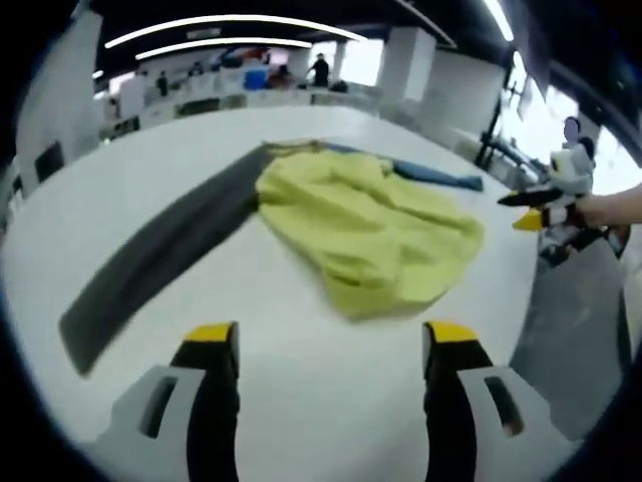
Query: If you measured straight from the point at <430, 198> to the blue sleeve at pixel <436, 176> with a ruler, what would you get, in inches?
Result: 5in
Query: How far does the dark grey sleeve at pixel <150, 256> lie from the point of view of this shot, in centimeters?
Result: 17cm
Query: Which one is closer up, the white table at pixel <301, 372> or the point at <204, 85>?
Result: the white table at pixel <301, 372>
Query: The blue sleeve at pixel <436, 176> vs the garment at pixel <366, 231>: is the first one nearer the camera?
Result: nope
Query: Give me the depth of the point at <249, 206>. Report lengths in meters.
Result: 0.25m
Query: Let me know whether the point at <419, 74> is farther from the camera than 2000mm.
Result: yep
